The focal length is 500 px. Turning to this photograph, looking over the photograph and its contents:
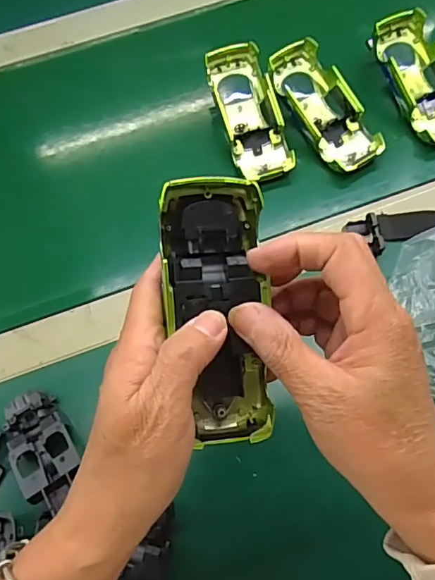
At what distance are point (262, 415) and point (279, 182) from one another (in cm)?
28.0

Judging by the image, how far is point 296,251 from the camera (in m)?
0.236

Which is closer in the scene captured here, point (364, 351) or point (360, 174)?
point (364, 351)

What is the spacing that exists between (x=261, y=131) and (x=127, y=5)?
0.237m

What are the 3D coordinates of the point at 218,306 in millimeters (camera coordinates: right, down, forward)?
(1, 8, 249)

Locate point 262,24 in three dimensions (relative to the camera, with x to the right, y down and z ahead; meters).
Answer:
(0.050, -0.294, 0.577)

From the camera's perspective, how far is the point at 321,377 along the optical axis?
221 millimetres

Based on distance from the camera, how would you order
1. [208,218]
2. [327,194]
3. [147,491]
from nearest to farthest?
[147,491]
[208,218]
[327,194]

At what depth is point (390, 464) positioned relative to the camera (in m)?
0.208

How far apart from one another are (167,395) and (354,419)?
0.081 meters

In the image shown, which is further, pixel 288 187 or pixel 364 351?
pixel 288 187

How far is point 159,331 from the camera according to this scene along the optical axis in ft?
0.800

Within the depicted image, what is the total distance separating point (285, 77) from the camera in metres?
0.505

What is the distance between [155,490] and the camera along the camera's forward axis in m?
0.214

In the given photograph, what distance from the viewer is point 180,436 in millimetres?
218

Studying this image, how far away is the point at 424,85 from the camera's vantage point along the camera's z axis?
51.6cm

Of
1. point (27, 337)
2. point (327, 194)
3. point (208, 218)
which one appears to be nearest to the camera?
point (208, 218)

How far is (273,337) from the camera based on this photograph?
0.770ft

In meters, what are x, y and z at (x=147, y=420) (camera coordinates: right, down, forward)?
(-0.030, 0.056, 0.214)

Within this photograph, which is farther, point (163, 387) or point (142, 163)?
point (142, 163)

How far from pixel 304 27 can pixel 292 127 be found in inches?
6.70

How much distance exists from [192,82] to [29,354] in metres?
0.353
